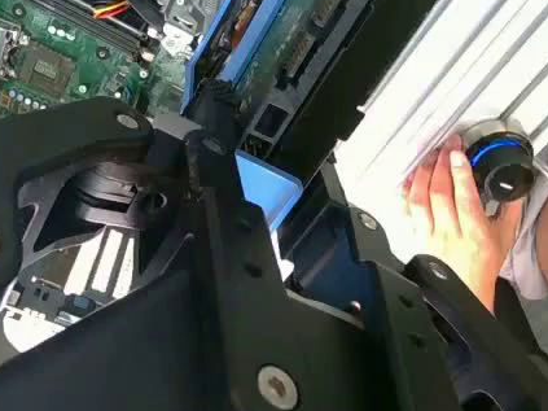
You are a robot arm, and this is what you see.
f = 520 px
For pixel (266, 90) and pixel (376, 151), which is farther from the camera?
Pixel (376, 151) sits farther back.
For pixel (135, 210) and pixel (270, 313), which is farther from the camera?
Pixel (135, 210) sits farther back.
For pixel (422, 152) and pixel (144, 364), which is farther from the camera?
Pixel (422, 152) sits farther back.
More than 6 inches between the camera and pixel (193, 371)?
no
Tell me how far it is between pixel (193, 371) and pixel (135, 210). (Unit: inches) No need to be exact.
Straight line: 2 inches.
